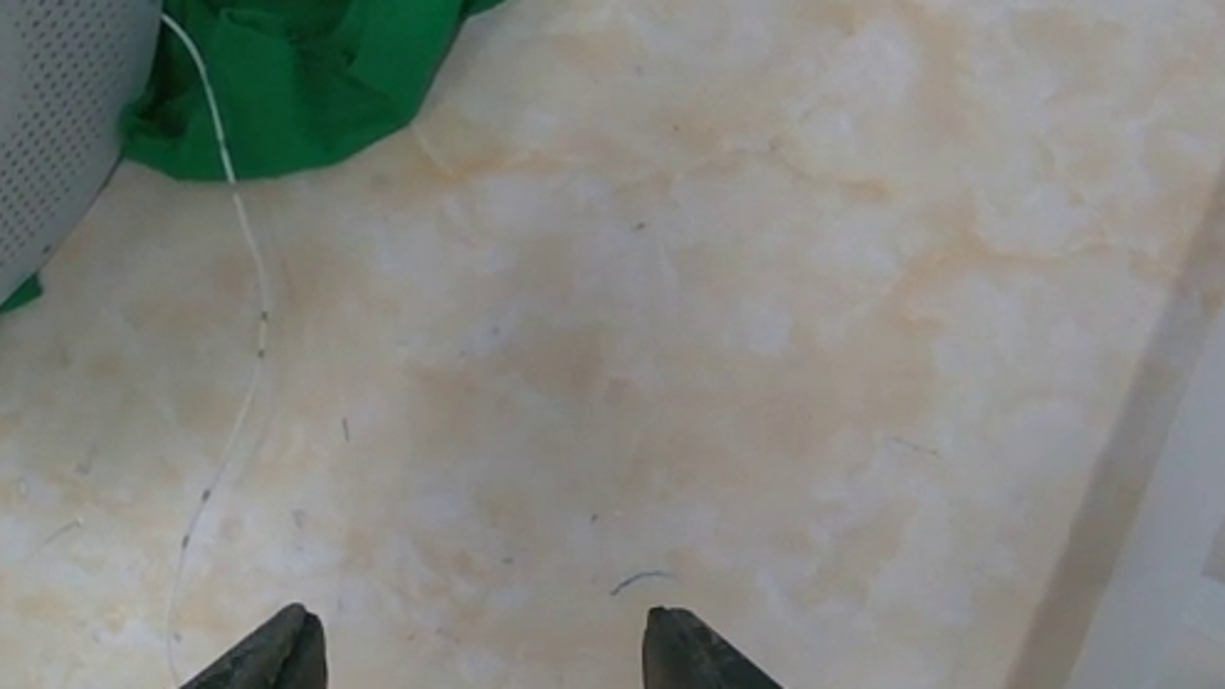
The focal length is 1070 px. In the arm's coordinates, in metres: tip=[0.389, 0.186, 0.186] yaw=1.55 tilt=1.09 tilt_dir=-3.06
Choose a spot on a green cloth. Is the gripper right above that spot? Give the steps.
Green cloth: at (322, 1)
Going straight down, the gripper lands at: (610, 668)
Gap right in the picture ≈ -0.085 m
Gap up in the picture ≈ 0.208 m
Picture right, in the arm's axes = (cos(yaw), sin(yaw)) = (cos(1.55), sin(1.55)) = (0.021, 1.000)
Picture up, in the arm's axes = (-sin(yaw), cos(yaw)) = (-1.000, 0.021)
Move = gap right × picture right + gap up × picture up = -0.085 × (0.021, 1.000) + 0.208 × (-1.000, 0.021) = (-0.210, -0.081) m
Target = tip + move = (0.389, 0.186) + (-0.210, -0.081) = (0.179, 0.105) m
Length of the move = √((-0.210)² + (-0.081)²) = 0.225 m
Lined up (within 0.02 m)? 0.225 ≥ 0.02, so no
